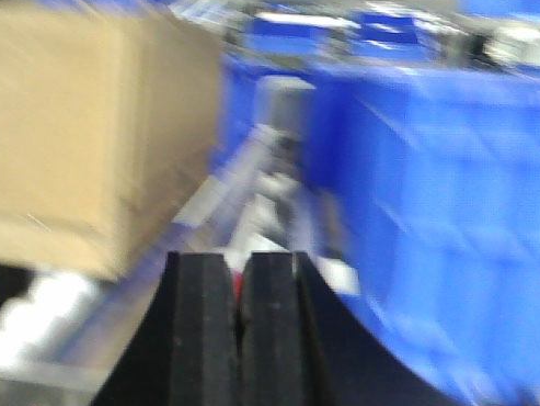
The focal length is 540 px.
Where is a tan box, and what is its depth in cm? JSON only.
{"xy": [50, 132], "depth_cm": 38.0}
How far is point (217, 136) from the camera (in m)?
0.683
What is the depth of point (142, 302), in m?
0.401
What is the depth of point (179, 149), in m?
0.515
